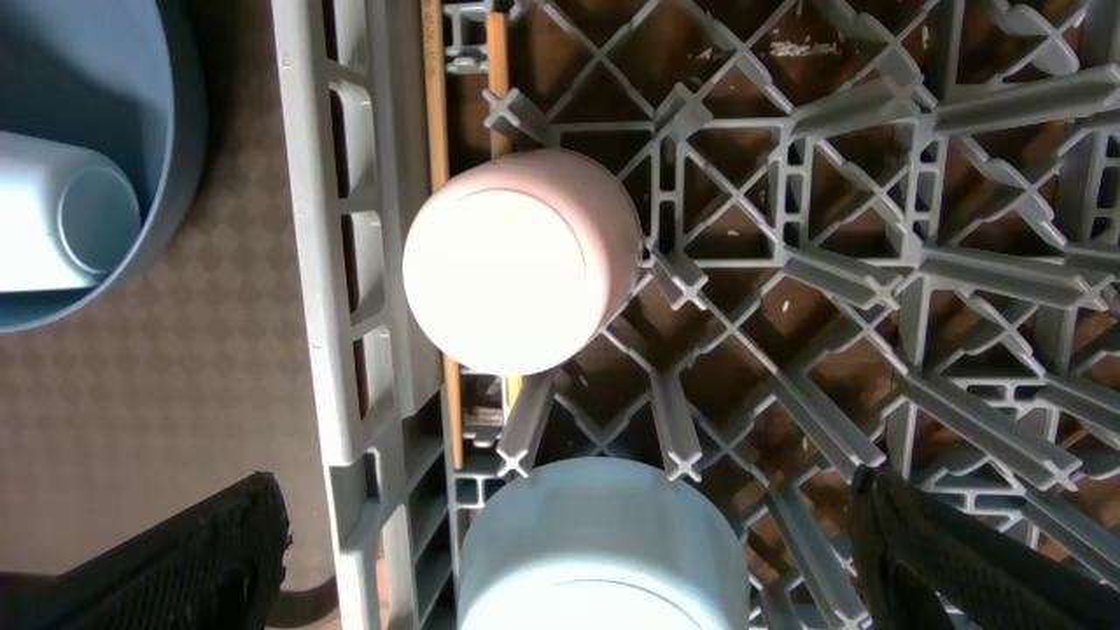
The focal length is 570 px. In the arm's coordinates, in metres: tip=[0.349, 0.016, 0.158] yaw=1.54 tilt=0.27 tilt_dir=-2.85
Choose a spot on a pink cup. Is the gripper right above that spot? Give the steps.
Pink cup: at (517, 263)
Where the gripper would land: (588, 326)
Offset right in the image ≈ -0.015 m
Offset up in the image ≈ 0.038 m
Image right, in the arm's axes = (cos(yaw), sin(yaw)) = (cos(1.54), sin(1.54)) = (0.031, 1.000)
Image up, in the arm's axes = (-sin(yaw), cos(yaw)) = (-1.000, 0.031)
Move = offset right · image right + offset up · image up = -0.015 · (0.031, 1.000) + 0.038 · (-1.000, 0.031) = (-0.038, -0.014) m
New position = tip + move = (0.349, 0.016) + (-0.038, -0.014) = (0.311, 0.002) m
Length of the move = √((-0.038)² + (-0.014)²) = 0.040 m
Lined up (within 0.02 m)? 0.040 ≥ 0.02, so no
